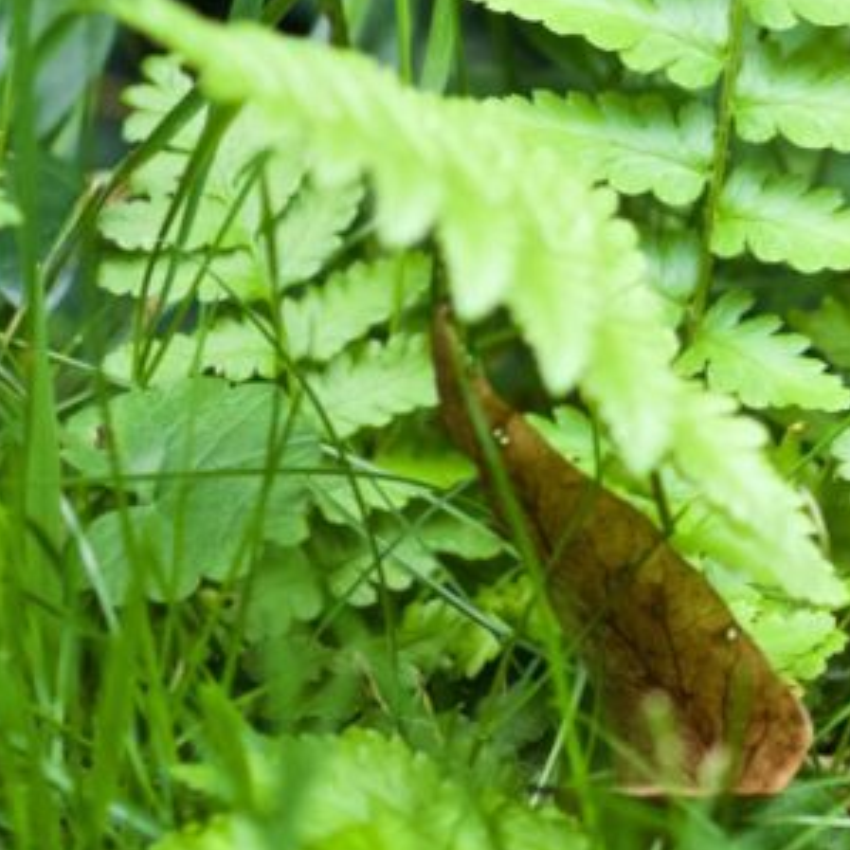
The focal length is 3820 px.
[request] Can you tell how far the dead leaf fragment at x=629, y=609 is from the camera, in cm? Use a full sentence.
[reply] The dead leaf fragment at x=629, y=609 lies at roughly 48.4 cm from the camera.
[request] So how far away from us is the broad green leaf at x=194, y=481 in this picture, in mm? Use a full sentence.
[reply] The broad green leaf at x=194, y=481 sits 487 mm from the camera.
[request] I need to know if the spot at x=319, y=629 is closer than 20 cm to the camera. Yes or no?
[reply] No
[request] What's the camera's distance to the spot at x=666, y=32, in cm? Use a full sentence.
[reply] The spot at x=666, y=32 appears at a camera distance of 51.3 cm.
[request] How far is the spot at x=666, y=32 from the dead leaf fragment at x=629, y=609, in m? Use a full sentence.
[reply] The distance of the spot at x=666, y=32 from the dead leaf fragment at x=629, y=609 is about 0.079 m.
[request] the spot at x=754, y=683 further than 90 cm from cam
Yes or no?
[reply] No
